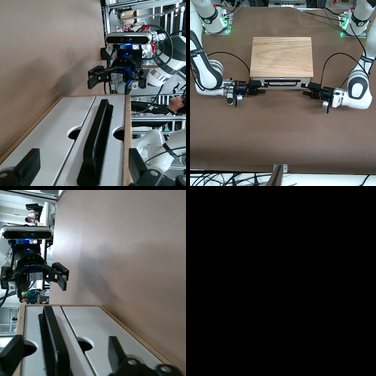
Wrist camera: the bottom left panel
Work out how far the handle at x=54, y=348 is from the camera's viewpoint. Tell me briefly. Around 16.5 centimetres.
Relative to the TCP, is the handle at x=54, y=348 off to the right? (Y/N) N
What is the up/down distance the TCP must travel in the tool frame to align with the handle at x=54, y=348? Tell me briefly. Nudge it 0.8 centimetres down.
